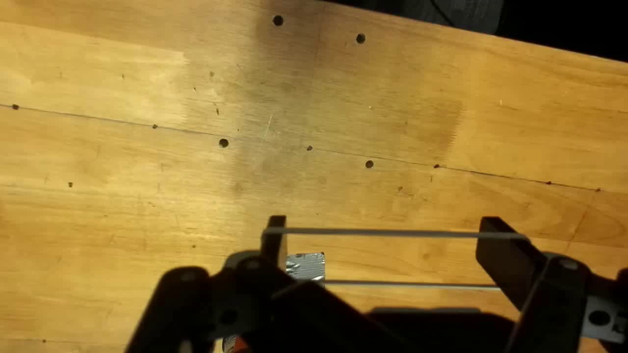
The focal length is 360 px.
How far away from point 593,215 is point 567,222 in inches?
1.29

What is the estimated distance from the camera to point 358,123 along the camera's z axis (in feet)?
1.24

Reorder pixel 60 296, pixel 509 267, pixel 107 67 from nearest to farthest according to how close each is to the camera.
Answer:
pixel 509 267 < pixel 107 67 < pixel 60 296

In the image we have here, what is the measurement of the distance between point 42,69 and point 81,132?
0.207 feet

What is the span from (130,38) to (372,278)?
376 millimetres

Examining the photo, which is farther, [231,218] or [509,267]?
[231,218]

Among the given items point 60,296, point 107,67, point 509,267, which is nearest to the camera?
point 509,267

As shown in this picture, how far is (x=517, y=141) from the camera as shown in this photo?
40.2 cm

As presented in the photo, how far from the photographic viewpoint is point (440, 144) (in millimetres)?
395

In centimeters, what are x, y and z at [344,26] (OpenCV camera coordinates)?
(2.7, -14.3, 33.8)

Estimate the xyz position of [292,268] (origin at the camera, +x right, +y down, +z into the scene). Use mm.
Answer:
(-30, 111, 444)

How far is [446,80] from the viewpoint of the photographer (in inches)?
14.45

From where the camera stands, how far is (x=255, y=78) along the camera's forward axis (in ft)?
1.15

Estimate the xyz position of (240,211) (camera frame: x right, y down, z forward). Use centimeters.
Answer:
(-8.6, 3.7, 40.8)

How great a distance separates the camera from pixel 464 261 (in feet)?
1.52

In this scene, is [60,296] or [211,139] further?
[60,296]

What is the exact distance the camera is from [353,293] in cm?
47.0

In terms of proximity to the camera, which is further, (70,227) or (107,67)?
(70,227)

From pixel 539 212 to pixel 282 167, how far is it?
321 mm

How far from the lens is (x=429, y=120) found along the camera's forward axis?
0.38 m

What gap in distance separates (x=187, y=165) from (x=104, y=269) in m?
0.17

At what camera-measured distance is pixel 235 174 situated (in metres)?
0.39

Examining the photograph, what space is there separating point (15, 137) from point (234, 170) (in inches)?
8.38
